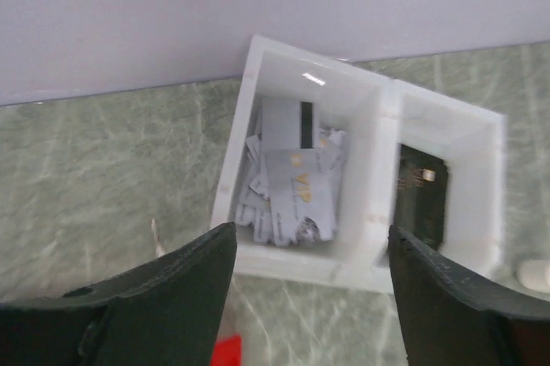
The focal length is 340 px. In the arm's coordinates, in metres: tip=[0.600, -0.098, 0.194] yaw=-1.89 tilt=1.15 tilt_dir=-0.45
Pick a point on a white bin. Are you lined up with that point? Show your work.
White bin: pixel (371, 104)
Where the gripper would land if lowered straight down: (268, 250)
Gap right in the image ≈ 0.079 m
Gap up in the image ≈ 0.126 m
Image right, in the arm's axes = (cos(yaw), sin(yaw)) = (cos(-1.89), sin(-1.89)) = (-0.314, -0.949)
Image up, in the arm's axes = (-sin(yaw), cos(yaw)) = (0.949, -0.314)
Move = gap right * image right + gap up * image up = 0.079 * (-0.314, -0.949) + 0.126 * (0.949, -0.314) = (0.095, -0.115) m
Target = tip + move = (0.600, -0.098) + (0.095, -0.115) = (0.695, -0.213) m
Distance to move = sqrt(0.095^2 + (-0.115)^2) = 0.149 m
Lined up (within 0.02 m)? 0.149 >= 0.02, so no
